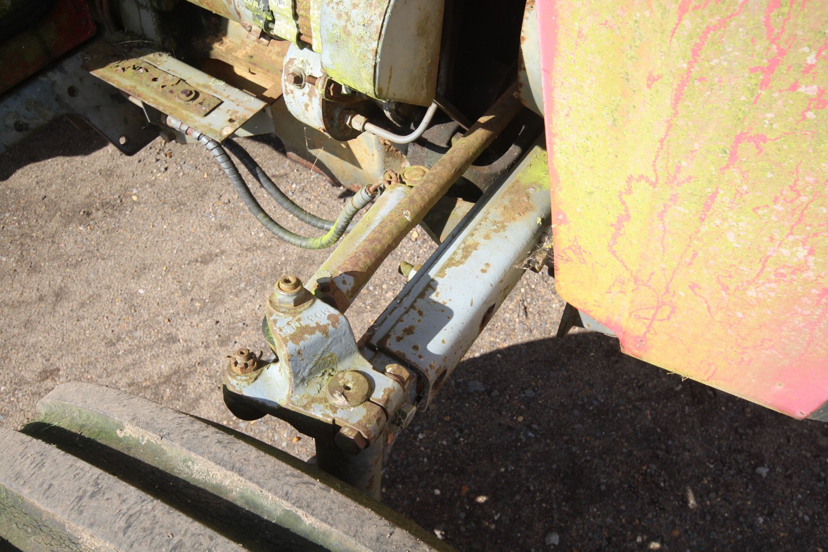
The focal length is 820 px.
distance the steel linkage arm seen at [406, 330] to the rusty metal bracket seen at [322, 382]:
0.153 meters
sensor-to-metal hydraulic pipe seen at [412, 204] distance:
1.219 meters
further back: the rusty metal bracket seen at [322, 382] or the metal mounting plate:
the metal mounting plate
